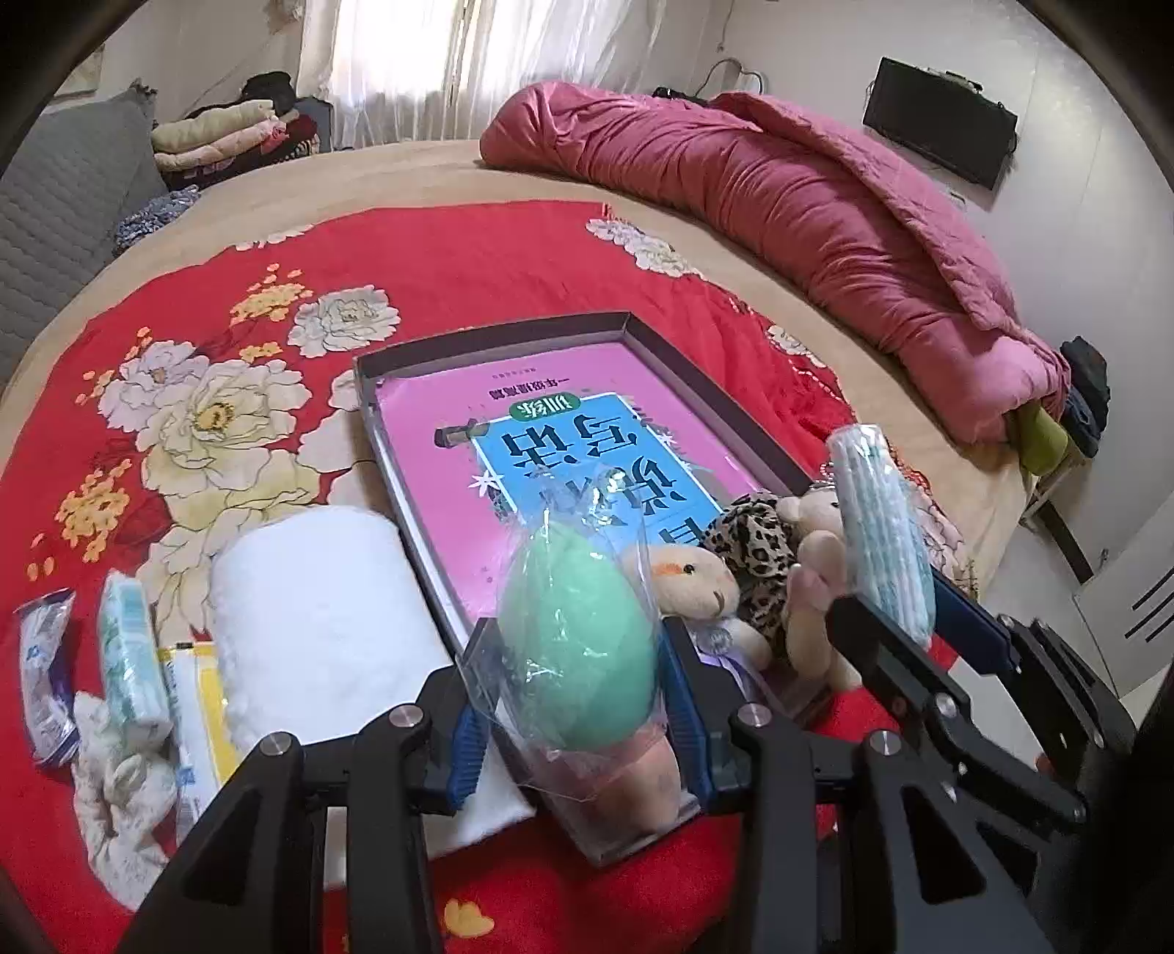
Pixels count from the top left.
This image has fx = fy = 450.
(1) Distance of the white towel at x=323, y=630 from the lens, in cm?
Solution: Roughly 11.7 cm.
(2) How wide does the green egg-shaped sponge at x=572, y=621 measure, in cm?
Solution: About 3.5 cm across.
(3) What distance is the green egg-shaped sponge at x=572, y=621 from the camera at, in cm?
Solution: About 9.8 cm from the camera.
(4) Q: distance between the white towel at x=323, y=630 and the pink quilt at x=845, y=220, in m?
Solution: Just about 0.749 m.
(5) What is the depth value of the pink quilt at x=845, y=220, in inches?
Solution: Maybe 18.7 in.
